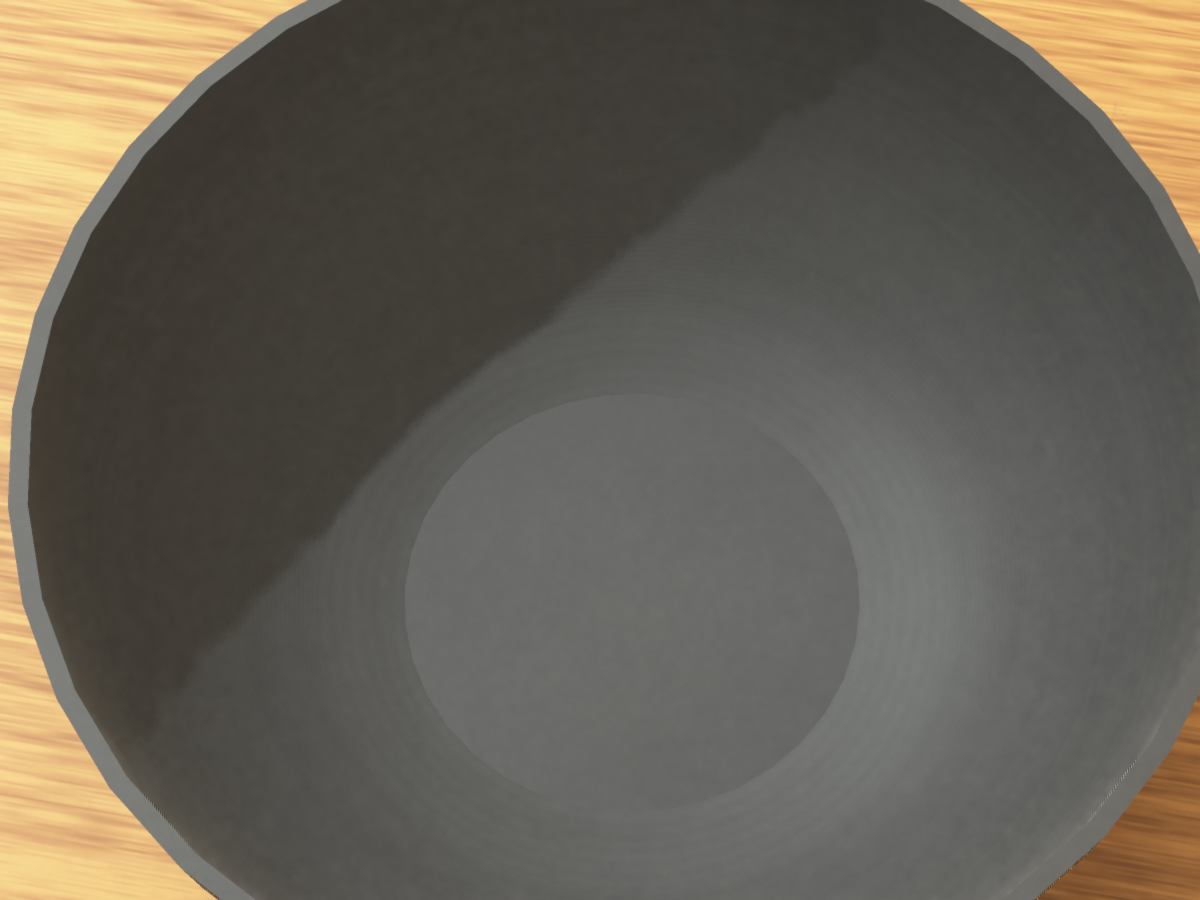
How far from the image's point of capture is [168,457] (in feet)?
1.96

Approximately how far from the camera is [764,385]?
62.7 cm

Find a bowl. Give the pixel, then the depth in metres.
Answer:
(620, 458), 0.623 metres

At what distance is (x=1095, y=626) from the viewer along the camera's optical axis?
0.58m

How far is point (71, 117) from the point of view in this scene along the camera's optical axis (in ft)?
2.16

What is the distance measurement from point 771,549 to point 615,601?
0.03m

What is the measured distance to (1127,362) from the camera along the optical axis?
0.59 m

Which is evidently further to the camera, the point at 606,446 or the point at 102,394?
the point at 606,446

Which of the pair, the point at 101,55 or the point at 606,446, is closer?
the point at 606,446

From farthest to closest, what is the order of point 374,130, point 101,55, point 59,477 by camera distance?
point 101,55 → point 374,130 → point 59,477

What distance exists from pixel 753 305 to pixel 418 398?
59 mm

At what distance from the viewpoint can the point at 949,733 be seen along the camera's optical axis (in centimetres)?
59.3

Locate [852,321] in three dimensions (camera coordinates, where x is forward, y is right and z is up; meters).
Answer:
(0.624, 0.043, 0.022)

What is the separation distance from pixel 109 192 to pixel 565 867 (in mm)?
129

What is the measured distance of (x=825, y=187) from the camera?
621 mm

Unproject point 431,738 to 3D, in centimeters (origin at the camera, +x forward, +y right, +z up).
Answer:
(60.1, -2.7, -4.7)

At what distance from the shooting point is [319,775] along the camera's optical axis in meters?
0.59

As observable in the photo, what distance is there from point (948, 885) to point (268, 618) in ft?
0.40
